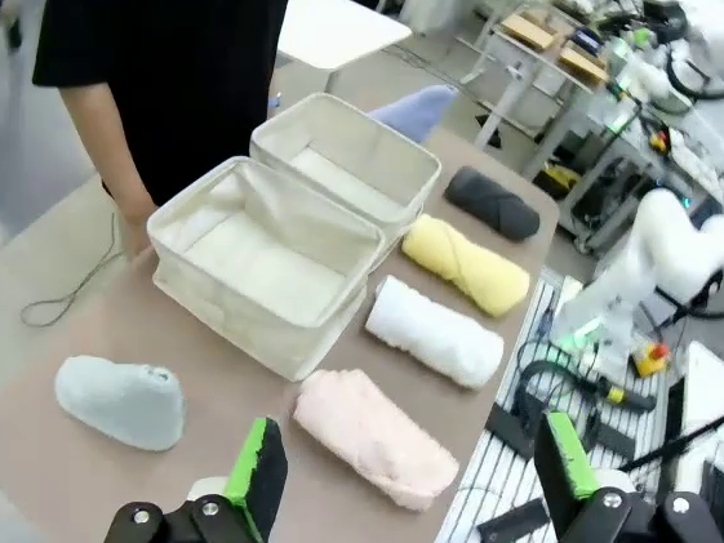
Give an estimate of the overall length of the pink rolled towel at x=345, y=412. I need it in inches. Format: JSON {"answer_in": 9.0}
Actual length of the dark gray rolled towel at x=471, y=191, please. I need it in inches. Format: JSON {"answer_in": 7.9}
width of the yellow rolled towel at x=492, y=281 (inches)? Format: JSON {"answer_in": 3.0}
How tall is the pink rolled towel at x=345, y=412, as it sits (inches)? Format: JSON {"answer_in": 2.1}
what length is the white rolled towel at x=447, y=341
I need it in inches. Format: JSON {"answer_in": 8.0}
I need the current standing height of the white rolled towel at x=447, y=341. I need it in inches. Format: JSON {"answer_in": 2.9}
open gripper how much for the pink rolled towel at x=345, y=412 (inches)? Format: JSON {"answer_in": 3.9}
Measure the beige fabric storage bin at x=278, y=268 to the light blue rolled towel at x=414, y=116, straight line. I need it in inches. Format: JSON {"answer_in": 17.6}
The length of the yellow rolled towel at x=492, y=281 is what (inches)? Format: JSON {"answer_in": 8.9}
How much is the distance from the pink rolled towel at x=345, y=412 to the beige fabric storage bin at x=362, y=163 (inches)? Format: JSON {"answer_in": 19.8}
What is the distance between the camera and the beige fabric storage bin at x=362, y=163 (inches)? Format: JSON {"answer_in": 34.7}
